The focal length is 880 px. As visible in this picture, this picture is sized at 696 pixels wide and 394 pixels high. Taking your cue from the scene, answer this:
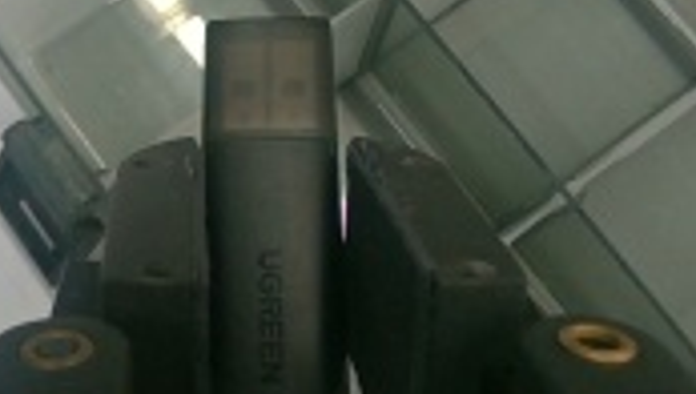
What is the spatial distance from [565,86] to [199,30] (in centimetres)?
8.2

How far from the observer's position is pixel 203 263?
0.264ft

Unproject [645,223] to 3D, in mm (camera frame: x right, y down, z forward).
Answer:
(63, 6, 201)

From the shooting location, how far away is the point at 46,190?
15.5 centimetres

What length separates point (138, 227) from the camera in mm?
85

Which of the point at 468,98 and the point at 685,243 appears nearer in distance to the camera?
the point at 468,98

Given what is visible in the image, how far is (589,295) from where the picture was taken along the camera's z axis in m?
0.17

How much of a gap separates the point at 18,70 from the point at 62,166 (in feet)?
0.06

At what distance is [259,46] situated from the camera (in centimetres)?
10.2

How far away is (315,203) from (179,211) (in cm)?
1.7

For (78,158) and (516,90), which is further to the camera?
(516,90)

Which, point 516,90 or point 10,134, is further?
point 516,90

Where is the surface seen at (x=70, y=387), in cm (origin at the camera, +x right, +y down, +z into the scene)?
(-2.2, 1.5, 6.5)

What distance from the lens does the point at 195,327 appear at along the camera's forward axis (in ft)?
0.26

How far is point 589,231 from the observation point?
154 millimetres

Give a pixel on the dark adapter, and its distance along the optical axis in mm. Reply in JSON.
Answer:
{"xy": [275, 295], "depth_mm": 95}

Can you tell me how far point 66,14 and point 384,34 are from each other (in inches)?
2.71

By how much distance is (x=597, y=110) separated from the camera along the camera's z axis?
20.4cm

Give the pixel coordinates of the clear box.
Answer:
[649,130]
